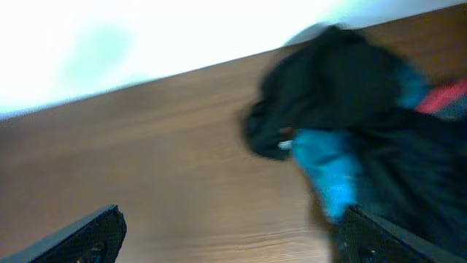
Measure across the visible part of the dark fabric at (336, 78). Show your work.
Actual size: about 30.1 cm
Edge pixels: (244, 124), (389, 53)
Size in the image = sqrt((389 - 244)^2 + (124 - 53)^2) = 161 px
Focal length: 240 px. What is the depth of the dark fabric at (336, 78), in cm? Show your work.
Distance = focal length * actual size / size in the image = 240 * 30.1 / 161 = 44.9 cm
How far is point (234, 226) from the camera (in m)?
0.468
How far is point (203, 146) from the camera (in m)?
0.526
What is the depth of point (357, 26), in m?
0.533
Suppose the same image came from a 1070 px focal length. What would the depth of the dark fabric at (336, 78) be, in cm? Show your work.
Distance = focal length * actual size / size in the image = 1070 * 30.1 / 161 = 200.0 cm
